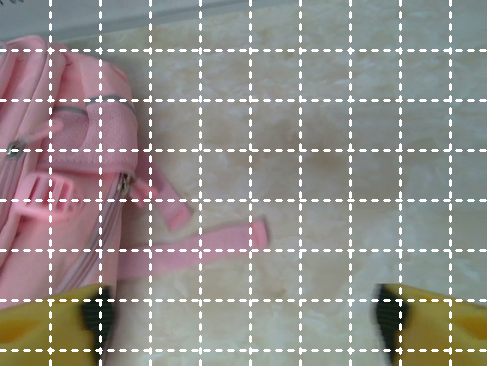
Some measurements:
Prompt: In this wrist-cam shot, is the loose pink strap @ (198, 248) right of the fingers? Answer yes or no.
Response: no

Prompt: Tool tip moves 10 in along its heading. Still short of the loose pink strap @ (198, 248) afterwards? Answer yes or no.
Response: no

